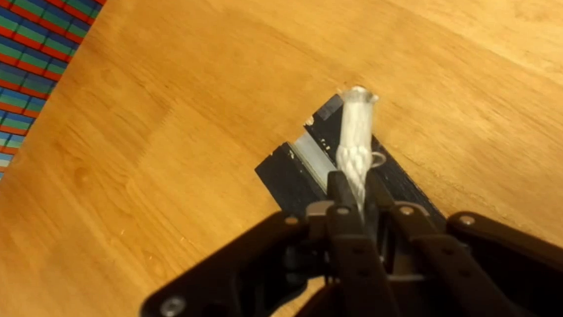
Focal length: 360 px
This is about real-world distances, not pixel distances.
What's the distance between the spot at x=140, y=209 and the spot at x=232, y=193?
=> about 9.4 cm
Give an estimate of the distance between the spot at x=321, y=233 and the bar at x=288, y=176.
=> about 8.8 cm
So is the bar at x=288, y=176 further from the camera than 50 cm, would you say?
=> no
Ranking the spot at x=232, y=193 and the spot at x=106, y=97 by distance from the camera, which comes out farther?
=> the spot at x=106, y=97
Measure the spot at x=106, y=97 to the spot at x=73, y=163, straight line.
=> about 7.4 cm
I need to know: is the spot at x=140, y=209 over 43 cm from the camera?
=> no
Depth of the spot at x=106, y=205 from the viewer?
=> about 33.9 cm
What's the distance to the spot at x=412, y=225 from the camera position?
=> about 11.7 cm
